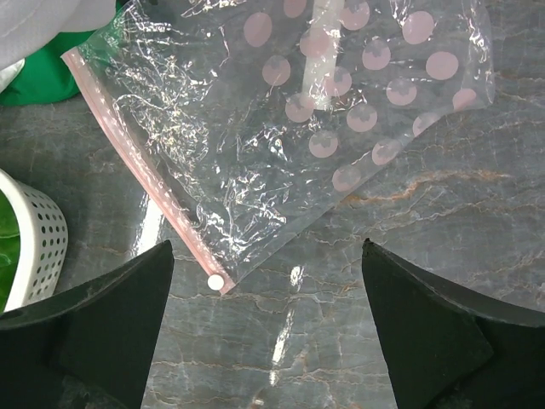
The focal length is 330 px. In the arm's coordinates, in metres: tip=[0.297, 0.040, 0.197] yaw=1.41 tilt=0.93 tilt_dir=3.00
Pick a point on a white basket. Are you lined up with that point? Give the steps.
White basket: at (40, 219)
Spot straight below the gripper: (274, 237)
Error right in the picture ≈ -0.191 m
Error up in the picture ≈ 0.018 m
Picture right, in the arm's axes = (cos(yaw), sin(yaw)) = (cos(1.41), sin(1.41)) = (0.160, 0.987)
Picture up, in the arm's axes = (-sin(yaw), cos(yaw)) = (-0.987, 0.160)
Move = error right × picture right + error up × picture up = -0.191 × (0.160, 0.987) + 0.018 × (-0.987, 0.160) = (-0.048, -0.186) m
Goal = tip + move = (0.297, 0.040) + (-0.048, -0.186) = (0.249, -0.146) m
Distance to move = √((-0.048)² + (-0.186)²) = 0.192 m
Lined up (within 0.02 m)? 0.192 ≥ 0.02, so no
